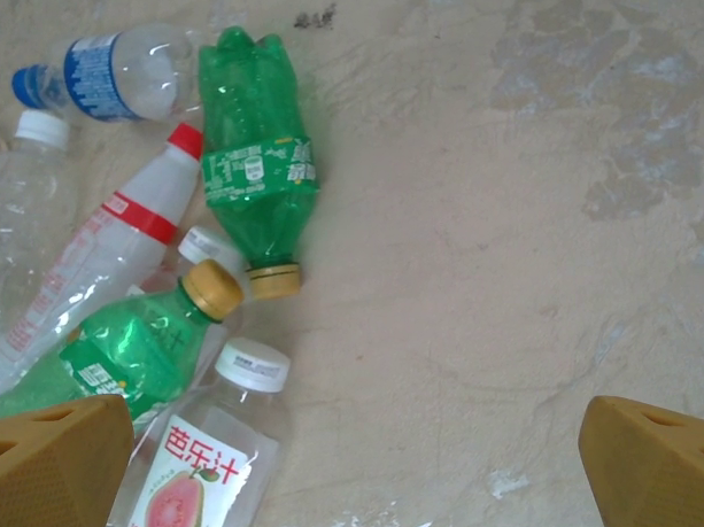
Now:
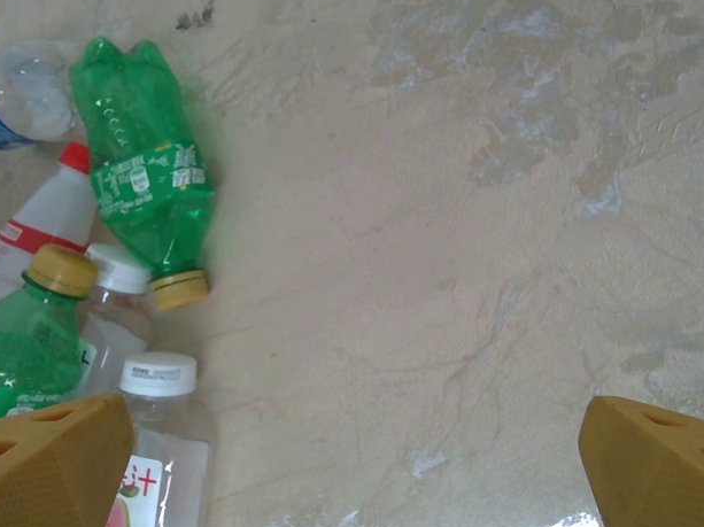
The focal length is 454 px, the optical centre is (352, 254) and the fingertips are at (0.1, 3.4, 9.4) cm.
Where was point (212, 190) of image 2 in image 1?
[318, 188]
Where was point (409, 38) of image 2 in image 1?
[534, 66]
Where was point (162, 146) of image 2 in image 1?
[282, 139]
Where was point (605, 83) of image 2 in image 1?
out of view
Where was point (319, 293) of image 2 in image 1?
[415, 302]
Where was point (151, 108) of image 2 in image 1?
[274, 101]
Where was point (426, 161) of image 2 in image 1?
[539, 188]
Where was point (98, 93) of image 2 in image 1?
[224, 80]
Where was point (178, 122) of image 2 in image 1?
[297, 117]
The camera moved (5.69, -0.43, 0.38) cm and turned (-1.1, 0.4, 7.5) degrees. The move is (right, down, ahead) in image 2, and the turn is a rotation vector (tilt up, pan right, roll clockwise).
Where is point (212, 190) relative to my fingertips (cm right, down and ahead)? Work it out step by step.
In image 1: (318, 188)
Lens distortion: small
Without the rotation = (318, 188) rotated by (1.1, -0.4, -7.5) degrees = (306, 184)
Shift in x = 306 - 212 = 94 px
Pixels from centre = 306 - 352 = -46 px
Depth = (focal length * move right - pixels from centre * move ahead) / shift = (454 * 5.69 - (-46) * 0.38) / 94 = (2583.26 - (-17.48)) / 94 = 2600.74 / 94 = 27.7 cm
Right of the camera = (x - centre x) * depth / focal length = (212 - 352) * 27.7 / 454 = -8.5 cm
Down from the camera = (y - centre y) * depth / focal length = (190 - 254) * 27.7 / 454 = -3.9 cm
From the fingertips = (right, down, depth) - fingertips = (-8.5, -3.9, 27.7) - (0.1, 3.4, 9.4) = (-8.6, -7.3, 18.3) cm
If I closed now, would that point be between the fingertips? no
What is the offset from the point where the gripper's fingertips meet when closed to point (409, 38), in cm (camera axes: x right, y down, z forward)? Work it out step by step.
In image 1: (534, 66)
Lens distortion: small
Without the rotation = (534, 66) rotated by (1.1, -0.4, -7.5) degrees = (505, 34)
Shift in x = 505 - 409 = 96 px
Pixels from centre = 505 - 352 = 153 px
Depth = (focal length * move right - pixels from centre * move ahead) / shift = (454 * 5.69 - 153 * 0.38) / 96 = (2583.26 - 58.14) / 96 = 2525.12 / 96 = 26.3 cm
Right of the camera = (x - centre x) * depth / focal length = (409 - 352) * 26.3 / 454 = 3.3 cm
Down from the camera = (y - centre y) * depth / focal length = (38 - 254) * 26.3 / 454 = -12.5 cm
From the fingertips = (right, down, depth) - fingertips = (3.3, -12.5, 26.3) - (0.1, 3.4, 9.4) = (3.2, -15.9, 16.9) cm
If I closed now, would that point be between the fingertips? no
